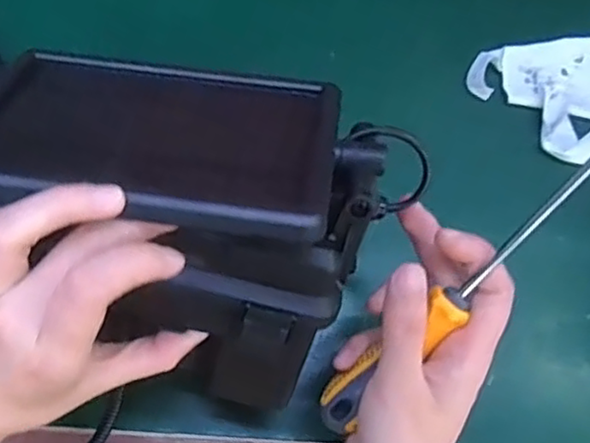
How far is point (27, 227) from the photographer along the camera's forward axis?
237mm

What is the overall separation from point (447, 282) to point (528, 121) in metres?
0.181

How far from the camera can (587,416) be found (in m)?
0.426

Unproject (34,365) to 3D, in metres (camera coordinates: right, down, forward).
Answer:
(-0.104, 0.057, 0.251)

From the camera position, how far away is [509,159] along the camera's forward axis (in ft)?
1.530

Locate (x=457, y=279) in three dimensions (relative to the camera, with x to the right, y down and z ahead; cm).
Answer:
(7.6, 3.0, 33.1)

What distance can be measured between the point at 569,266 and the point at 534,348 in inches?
2.20

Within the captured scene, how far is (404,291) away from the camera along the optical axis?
1.017 ft

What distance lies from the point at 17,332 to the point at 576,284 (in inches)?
13.43

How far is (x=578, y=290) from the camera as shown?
0.440 metres

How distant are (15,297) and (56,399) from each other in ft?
0.180

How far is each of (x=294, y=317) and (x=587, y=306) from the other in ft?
0.763

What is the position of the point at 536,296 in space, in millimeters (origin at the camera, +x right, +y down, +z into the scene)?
(149, 50, 438)

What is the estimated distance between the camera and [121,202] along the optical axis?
0.251 m

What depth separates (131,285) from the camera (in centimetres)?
24.4

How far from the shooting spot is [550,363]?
430 mm

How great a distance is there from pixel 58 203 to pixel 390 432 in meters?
0.180

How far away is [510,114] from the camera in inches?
18.49
